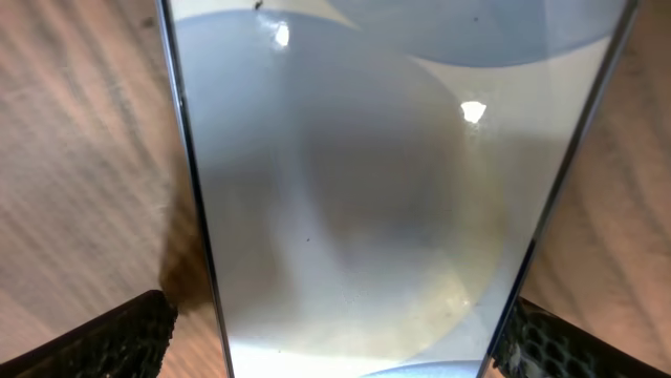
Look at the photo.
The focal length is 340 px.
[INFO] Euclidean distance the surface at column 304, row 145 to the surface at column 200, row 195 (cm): 2.9
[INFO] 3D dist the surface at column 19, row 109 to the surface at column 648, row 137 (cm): 13.6
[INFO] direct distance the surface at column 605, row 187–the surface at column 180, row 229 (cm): 10.3
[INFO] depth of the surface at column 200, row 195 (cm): 8.2
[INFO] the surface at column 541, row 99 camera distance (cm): 6.9
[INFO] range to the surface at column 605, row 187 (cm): 7.8
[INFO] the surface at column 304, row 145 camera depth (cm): 7.5
